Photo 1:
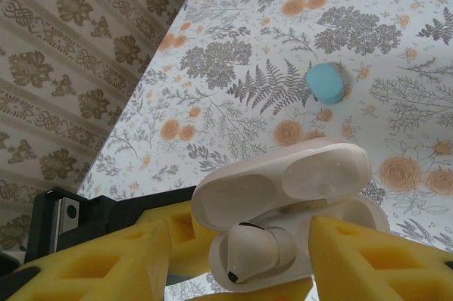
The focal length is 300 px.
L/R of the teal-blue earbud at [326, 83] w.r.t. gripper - Right
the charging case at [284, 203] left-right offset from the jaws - 15 mm right
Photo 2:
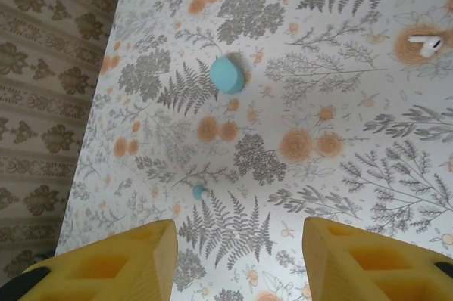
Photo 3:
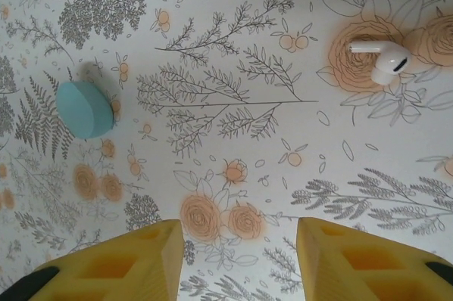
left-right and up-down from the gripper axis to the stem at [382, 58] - 77 mm right and 35 mm up
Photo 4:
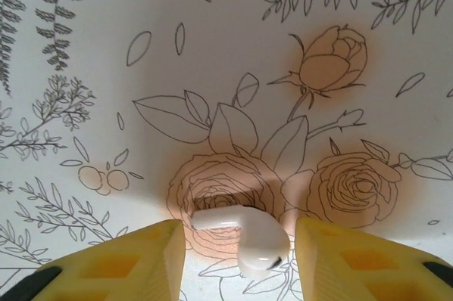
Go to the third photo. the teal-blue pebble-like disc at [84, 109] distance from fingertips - 217 mm
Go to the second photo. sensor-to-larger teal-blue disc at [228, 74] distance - 422 mm
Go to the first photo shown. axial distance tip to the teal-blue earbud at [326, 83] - 309 mm
